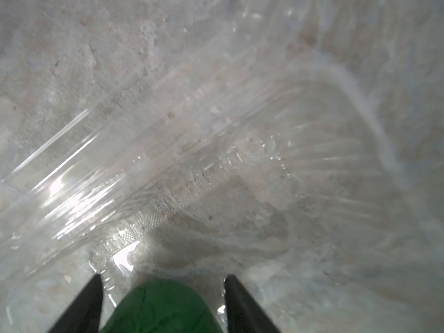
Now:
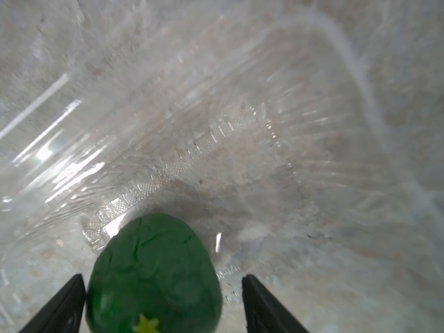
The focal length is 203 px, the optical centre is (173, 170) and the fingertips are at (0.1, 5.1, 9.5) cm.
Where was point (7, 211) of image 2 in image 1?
[15, 249]
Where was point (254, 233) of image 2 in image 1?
[267, 272]
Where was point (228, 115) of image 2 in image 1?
[237, 146]
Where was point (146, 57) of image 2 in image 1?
[155, 98]
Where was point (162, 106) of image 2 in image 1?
[173, 146]
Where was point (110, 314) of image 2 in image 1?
out of view
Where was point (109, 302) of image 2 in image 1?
out of view
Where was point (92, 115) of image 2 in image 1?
[103, 152]
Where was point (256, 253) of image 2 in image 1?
[270, 293]
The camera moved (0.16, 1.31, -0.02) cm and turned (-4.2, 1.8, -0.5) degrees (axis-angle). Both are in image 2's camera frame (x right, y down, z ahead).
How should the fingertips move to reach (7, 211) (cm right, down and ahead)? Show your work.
Same point in image 1: (15, 249)
Lens distortion: small, but non-square pixels can throw off triangulation
Estimated depth: about 15.5 cm
Right of the camera: about -12.8 cm
Down from the camera: about 3.0 cm
Offset = (right, down, depth) - fingertips = (-12.8, 3.0, 15.5) - (0.1, 5.1, 9.5) = (-12.9, -2.1, 6.0) cm
Would the fingertips close on that exact spot? no
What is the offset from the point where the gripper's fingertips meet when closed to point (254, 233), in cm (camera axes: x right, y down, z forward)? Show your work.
Same point in image 1: (267, 272)
Lens distortion: small, but non-square pixels can throw off triangulation
Estimated depth: about 14.3 cm
Right of the camera: about 5.7 cm
Down from the camera: about 4.1 cm
Offset = (right, down, depth) - fingertips = (5.7, 4.1, 14.3) - (0.1, 5.1, 9.5) = (5.6, -1.0, 4.8) cm
Would the fingertips close on that exact spot? no
